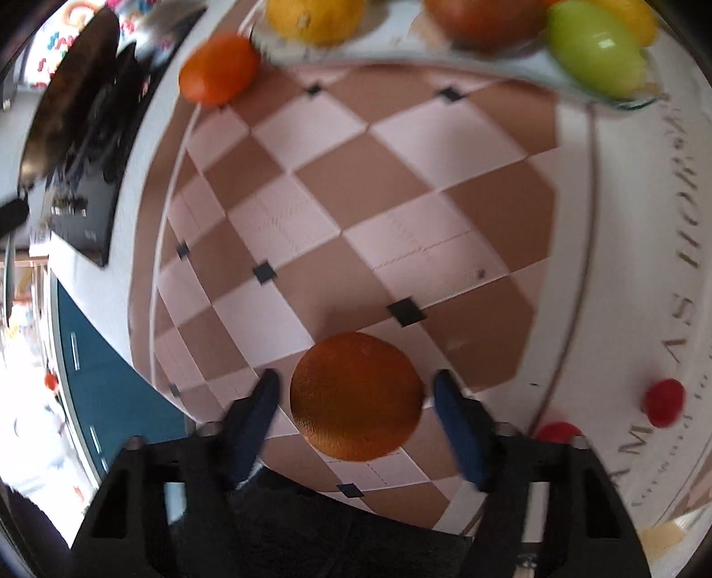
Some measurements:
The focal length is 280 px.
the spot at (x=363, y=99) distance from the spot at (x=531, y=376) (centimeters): 17.4
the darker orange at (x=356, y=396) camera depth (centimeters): 9.3
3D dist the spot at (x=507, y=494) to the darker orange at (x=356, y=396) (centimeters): 6.0
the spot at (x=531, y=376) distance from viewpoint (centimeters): 11.2
